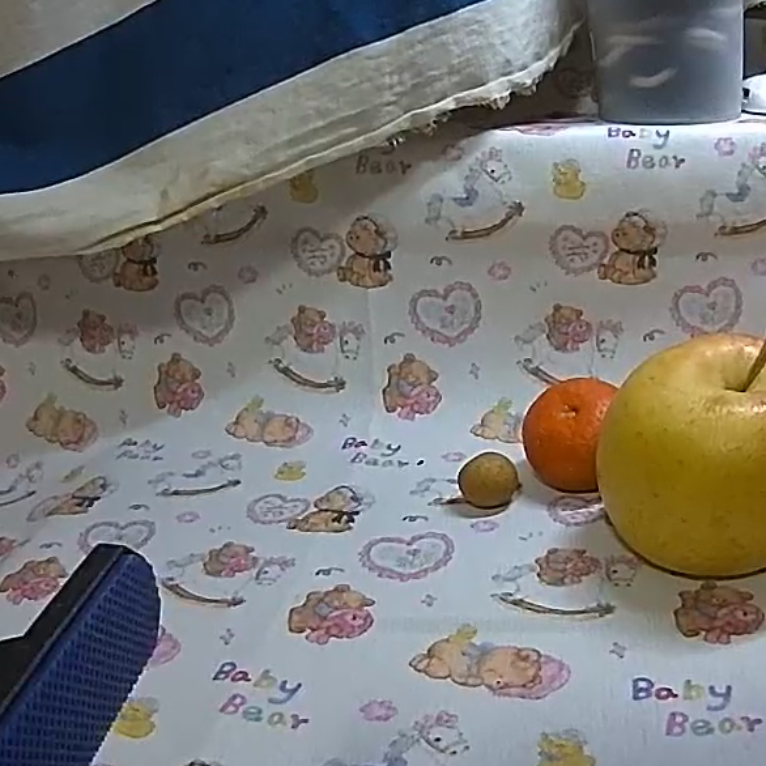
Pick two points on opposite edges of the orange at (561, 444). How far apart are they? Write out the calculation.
Real size ≈ 4.8 cm
Edges: (553, 488), (574, 378)
Size in the image = √((574 - 553)² + (488 - 378)²) = 112 px
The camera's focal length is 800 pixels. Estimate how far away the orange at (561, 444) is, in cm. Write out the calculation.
Depth = focal length × real size / size in the image = 800 × 4.8 / 112 = 34.3 cm
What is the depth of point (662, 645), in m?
0.239
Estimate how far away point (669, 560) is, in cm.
26.3
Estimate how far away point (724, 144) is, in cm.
37.1
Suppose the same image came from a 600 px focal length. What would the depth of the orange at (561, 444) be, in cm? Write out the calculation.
Depth = focal length × real size / size in the image = 600 × 4.8 / 112 = 25.7 cm
